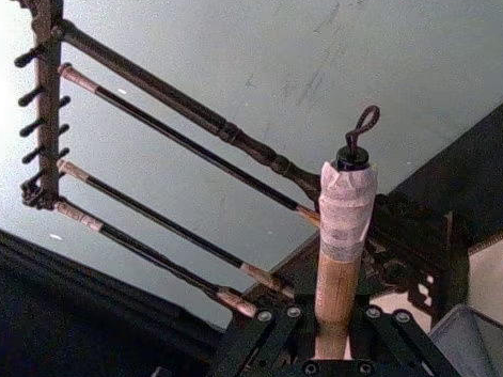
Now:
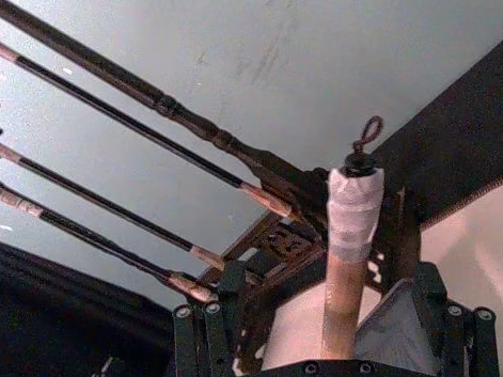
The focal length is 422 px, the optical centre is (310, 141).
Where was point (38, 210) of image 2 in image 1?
[99, 225]
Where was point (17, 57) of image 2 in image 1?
[96, 87]
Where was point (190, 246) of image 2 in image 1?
[240, 262]
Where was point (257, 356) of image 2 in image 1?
hidden
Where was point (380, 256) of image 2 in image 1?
[430, 279]
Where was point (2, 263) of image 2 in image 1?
[54, 271]
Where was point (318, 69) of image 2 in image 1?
[364, 92]
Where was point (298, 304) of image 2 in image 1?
hidden
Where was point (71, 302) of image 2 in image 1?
[116, 311]
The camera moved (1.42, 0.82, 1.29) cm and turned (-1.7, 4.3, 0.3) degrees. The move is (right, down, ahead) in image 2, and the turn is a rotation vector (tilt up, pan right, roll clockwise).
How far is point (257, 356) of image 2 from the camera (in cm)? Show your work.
Same point in image 1: hidden, so can't triangulate
Depth: about 46.0 cm
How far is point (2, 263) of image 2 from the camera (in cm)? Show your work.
Same point in image 1: (54, 271)
Lens distortion: small
Without the rotation = (54, 271) rotated by (1.7, -4.3, -0.3) degrees = (12, 265)
Shift in x = 12 - 2 = 10 px
Pixels from centre = 12 - 310 = -298 px
Depth = (focal length * move right - pixels from centre * move ahead) / shift = (422 * 1.42 - (-298) * 1.29) / 10 = (599.24 - (-384.42)) / 10 = 983.66 / 10 = 98.4 cm
